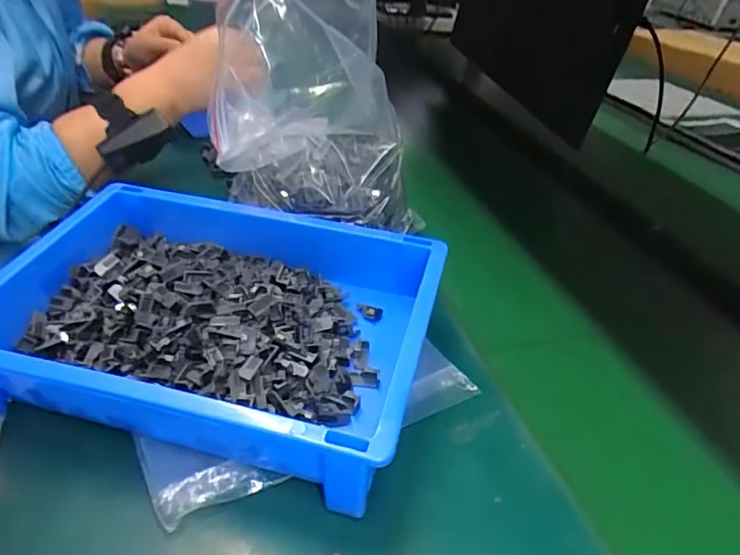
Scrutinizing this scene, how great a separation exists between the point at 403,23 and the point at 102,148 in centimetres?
121.5

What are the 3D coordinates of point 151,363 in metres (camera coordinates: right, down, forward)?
(-0.152, 0.059, 0.365)

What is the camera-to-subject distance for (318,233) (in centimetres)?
44.3

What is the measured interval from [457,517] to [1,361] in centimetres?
29.3

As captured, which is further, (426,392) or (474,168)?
(474,168)

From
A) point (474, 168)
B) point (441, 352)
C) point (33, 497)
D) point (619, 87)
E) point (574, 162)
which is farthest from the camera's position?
point (619, 87)

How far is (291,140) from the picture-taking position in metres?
0.440

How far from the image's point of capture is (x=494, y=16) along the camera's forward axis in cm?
105.0

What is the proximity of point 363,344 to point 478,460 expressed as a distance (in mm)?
113

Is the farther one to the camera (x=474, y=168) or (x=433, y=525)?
(x=474, y=168)

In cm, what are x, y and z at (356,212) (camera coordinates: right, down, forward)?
(-1.1, -5.5, 45.3)

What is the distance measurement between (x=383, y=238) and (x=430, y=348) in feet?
0.310

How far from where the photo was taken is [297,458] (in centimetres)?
30.0

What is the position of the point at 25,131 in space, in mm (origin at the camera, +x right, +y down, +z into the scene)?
(-344, -145, 520)

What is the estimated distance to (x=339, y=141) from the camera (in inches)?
17.97

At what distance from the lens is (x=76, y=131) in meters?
0.519

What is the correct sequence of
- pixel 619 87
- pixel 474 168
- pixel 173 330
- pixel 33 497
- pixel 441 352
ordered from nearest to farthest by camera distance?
pixel 33 497 < pixel 173 330 < pixel 441 352 < pixel 474 168 < pixel 619 87

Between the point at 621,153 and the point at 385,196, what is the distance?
42.6 cm

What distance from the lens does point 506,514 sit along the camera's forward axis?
32.8cm

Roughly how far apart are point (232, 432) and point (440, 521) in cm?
13.7

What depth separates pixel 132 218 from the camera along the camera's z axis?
0.481 meters

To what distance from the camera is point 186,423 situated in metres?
0.304

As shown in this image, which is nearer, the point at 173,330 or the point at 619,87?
the point at 173,330
